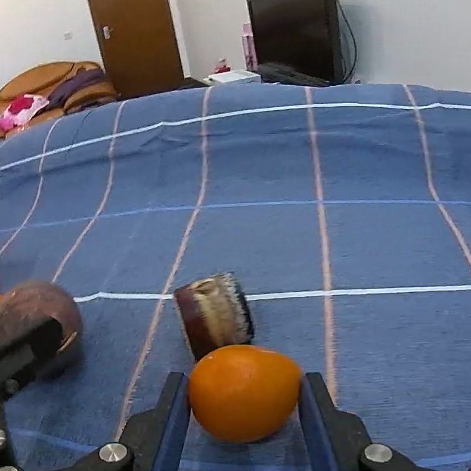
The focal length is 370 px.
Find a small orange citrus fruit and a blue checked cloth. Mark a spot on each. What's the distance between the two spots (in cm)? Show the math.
Small orange citrus fruit: pixel (242, 389), depth ≈ 11.0 cm
Blue checked cloth: pixel (391, 234), depth ≈ 21.1 cm
Difference across the image ≈ 11.2 cm
Depth difference = 21.1 - 11.0 = 10.1 cm
Total distance = √(difference across the image² + depth difference²) = √(11.2² + 10.1²) = 15.1 cm
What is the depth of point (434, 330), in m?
0.15
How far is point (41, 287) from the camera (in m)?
0.16
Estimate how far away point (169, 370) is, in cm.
16.4
